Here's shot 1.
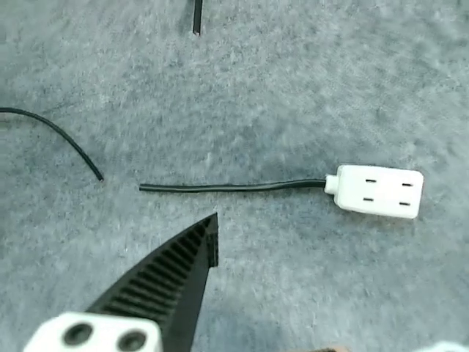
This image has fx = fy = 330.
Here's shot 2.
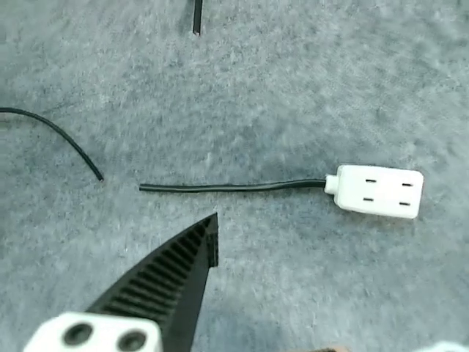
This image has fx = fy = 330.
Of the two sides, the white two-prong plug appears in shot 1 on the right.
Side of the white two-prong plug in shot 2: right.
